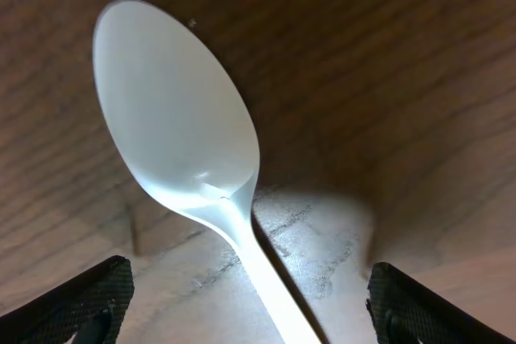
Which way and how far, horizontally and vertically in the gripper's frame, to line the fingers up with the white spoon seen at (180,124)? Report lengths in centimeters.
left by 1.9 centimeters and up by 4.7 centimeters

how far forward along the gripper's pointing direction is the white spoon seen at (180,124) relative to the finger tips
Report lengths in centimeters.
1.2 centimeters

